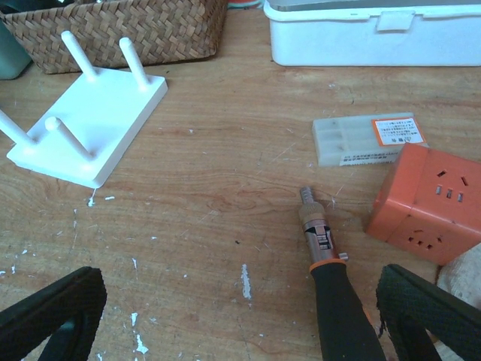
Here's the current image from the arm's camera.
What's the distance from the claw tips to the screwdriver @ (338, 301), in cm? It's 12.5 cm.
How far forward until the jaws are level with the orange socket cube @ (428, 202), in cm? That'd be 9.2 cm.
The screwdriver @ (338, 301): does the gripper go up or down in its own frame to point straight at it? The gripper should go down.
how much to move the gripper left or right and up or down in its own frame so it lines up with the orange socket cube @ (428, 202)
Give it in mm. Shift 121 mm right and 26 mm down.
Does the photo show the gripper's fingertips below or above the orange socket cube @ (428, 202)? In the photo, the gripper's fingertips are below the orange socket cube @ (428, 202).
